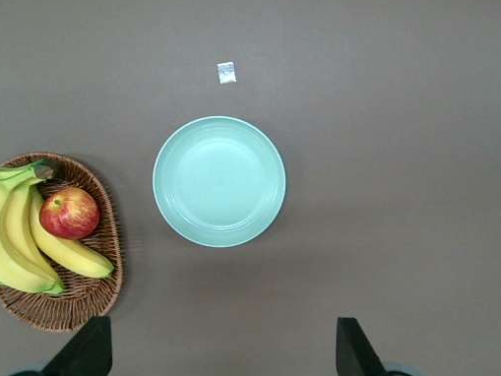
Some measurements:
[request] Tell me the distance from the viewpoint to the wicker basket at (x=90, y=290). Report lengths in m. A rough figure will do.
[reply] 0.61
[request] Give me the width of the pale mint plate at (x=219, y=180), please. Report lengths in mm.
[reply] 199
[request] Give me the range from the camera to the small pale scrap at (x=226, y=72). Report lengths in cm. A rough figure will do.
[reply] 57
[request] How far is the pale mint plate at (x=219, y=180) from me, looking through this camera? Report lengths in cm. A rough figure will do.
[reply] 59
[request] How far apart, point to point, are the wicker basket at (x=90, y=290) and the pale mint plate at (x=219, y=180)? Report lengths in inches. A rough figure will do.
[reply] 11
